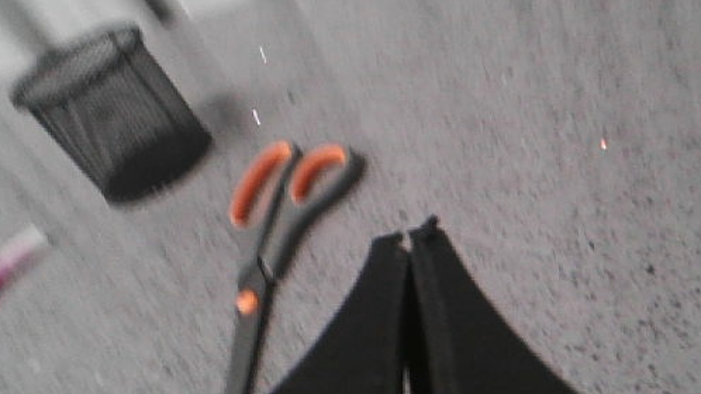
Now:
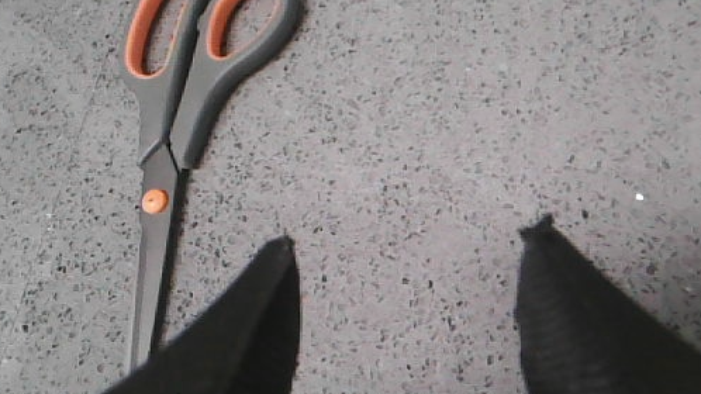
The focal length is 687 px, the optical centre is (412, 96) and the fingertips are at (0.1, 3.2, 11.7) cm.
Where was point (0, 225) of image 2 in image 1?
[119, 349]
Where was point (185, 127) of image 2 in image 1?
[273, 247]
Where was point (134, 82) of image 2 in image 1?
[235, 233]
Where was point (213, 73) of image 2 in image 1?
[295, 211]
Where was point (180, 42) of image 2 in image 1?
[271, 196]
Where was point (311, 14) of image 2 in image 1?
[369, 166]
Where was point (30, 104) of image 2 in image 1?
[152, 266]
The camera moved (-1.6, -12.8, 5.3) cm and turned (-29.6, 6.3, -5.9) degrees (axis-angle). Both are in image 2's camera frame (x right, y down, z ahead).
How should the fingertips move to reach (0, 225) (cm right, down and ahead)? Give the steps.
Same point in image 1: (119, 349)
Lens distortion: small
Without the rotation = (119, 349) rotated by (29.6, -6.3, 5.9) degrees = (31, -50)
Parallax in y = -50 - 225 = -275 px
Pixels from centre = -50 - 96 = -146 px
Depth = (focal length * move down - pixels from centre * move ahead) / parallax = (687 * (-12.8) - (-146) * 5.3) / (-275) = (-8793.6 - (-773.8)) / (-275) = -8019.8 / (-275) = 29.2 cm
Right of the camera ≈ -17.3 cm
Down from the camera ≈ 5.4 cm
Offset = (right, down, depth) - fingertips = (-17.3, 5.4, 29.2) - (0.1, 3.2, 11.7) = (-17.4, 2.2, 17.5) cm
If I closed now, would that point be between the fingertips? no
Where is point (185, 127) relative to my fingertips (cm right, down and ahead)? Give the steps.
Same point in image 1: (273, 247)
Lens distortion: small
Without the rotation = (273, 247) rotated by (29.6, -6.3, 5.9) degrees = (189, -138)
Parallax in y = -138 - 127 = -265 px
Pixels from centre = -138 - 96 = -234 px
Depth = (focal length * move down - pixels from centre * move ahead) / parallax = (687 * (-12.8) - (-234) * 5.3) / (-265) = (-8793.6 - (-1240.2)) / (-265) = -7553.4 / (-265) = 28.5 cm
Right of the camera = (x - centre x) * depth / focal length = (185 - 412) * 28.5 / 687 = -9.4 cm
Down from the camera = (y - centre y) * depth / focal length = (127 - 96) * 28.5 / 687 = 1.3 cm
Offset = (right, down, depth) - fingertips = (-9.4, 1.3, 28.5) - (0.1, 3.2, 11.7) = (-9.5, -1.9, 16.8) cm
If I closed now, would that point be between the fingertips? no
